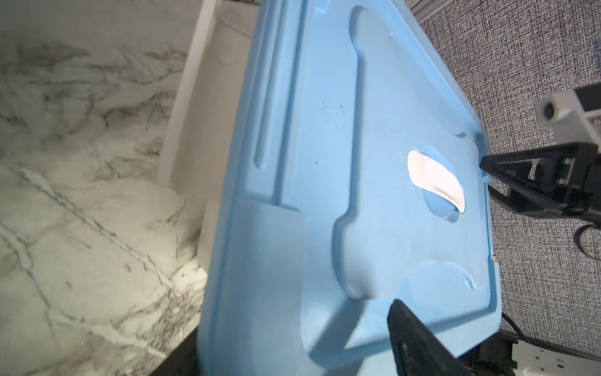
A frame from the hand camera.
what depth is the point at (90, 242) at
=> 168 millimetres
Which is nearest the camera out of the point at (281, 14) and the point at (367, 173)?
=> The point at (281, 14)
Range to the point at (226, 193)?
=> 68 millimetres
